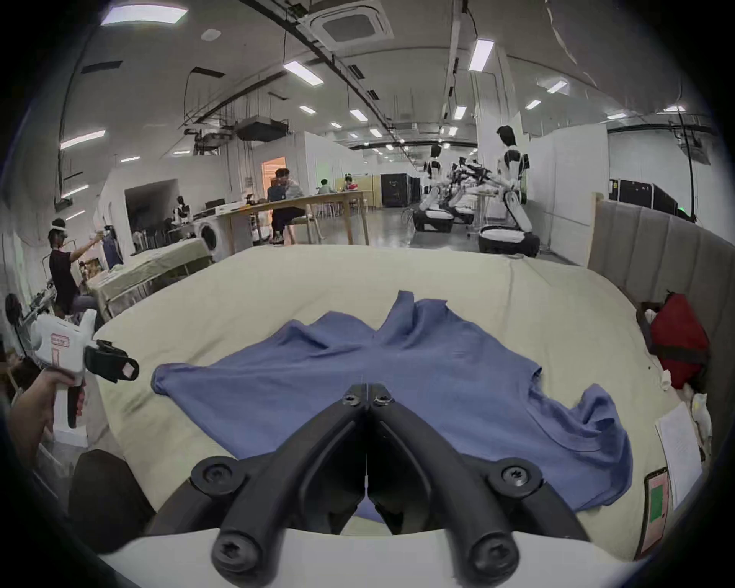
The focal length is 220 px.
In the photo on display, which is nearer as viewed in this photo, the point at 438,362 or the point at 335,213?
the point at 438,362

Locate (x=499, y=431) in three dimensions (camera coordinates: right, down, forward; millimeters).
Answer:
(164, 170, 203)

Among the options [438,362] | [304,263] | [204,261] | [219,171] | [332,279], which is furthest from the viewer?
[219,171]

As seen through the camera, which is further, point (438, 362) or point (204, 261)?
point (204, 261)

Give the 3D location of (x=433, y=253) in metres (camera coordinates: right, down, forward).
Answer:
(0.288, -0.181, 0.916)

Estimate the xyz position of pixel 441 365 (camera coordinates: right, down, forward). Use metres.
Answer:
(0.113, 0.108, 0.306)

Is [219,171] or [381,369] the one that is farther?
[219,171]

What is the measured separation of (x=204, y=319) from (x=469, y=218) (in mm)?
4789

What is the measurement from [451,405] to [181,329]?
65.7cm

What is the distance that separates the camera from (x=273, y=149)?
5.983 meters

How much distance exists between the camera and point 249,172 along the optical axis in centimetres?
628.4

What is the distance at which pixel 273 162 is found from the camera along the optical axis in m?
6.219

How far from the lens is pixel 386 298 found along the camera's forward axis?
0.550m

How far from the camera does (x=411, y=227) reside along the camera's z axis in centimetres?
401.3

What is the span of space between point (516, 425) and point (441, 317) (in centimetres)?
25.2

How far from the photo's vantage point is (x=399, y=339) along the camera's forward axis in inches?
15.00

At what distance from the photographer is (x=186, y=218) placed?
4.194 metres

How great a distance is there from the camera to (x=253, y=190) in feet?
21.804

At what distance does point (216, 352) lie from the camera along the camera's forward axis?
37.0 centimetres

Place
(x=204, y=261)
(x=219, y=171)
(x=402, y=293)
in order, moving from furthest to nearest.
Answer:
(x=219, y=171), (x=204, y=261), (x=402, y=293)

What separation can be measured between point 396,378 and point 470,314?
25.8cm

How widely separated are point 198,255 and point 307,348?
2.002 m

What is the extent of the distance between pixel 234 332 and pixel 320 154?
26.118ft
